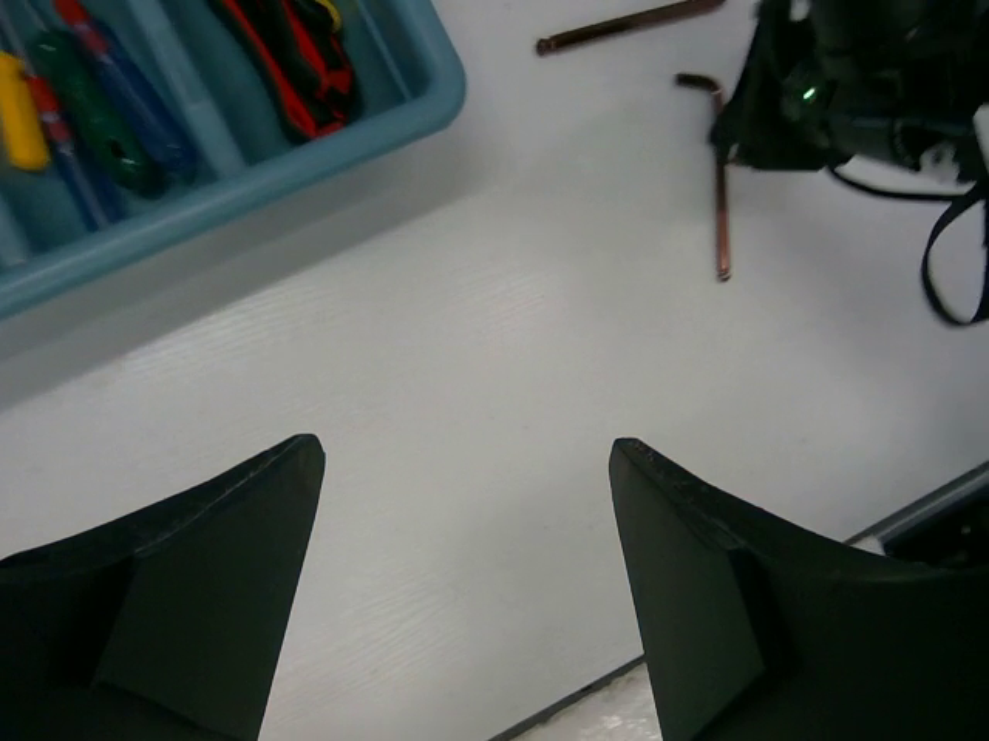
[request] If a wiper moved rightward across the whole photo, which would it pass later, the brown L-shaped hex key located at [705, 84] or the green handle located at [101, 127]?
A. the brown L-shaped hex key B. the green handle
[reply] A.
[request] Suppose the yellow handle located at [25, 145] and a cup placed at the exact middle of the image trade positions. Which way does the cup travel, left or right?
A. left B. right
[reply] A.
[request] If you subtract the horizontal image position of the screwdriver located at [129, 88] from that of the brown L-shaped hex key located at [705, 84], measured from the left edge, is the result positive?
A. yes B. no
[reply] A.
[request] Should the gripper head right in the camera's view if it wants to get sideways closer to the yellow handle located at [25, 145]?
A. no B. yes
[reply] A.
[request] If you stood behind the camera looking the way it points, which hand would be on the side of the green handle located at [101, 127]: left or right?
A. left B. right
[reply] A.
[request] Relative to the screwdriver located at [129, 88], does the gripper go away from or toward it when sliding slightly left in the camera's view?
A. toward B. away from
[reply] A.
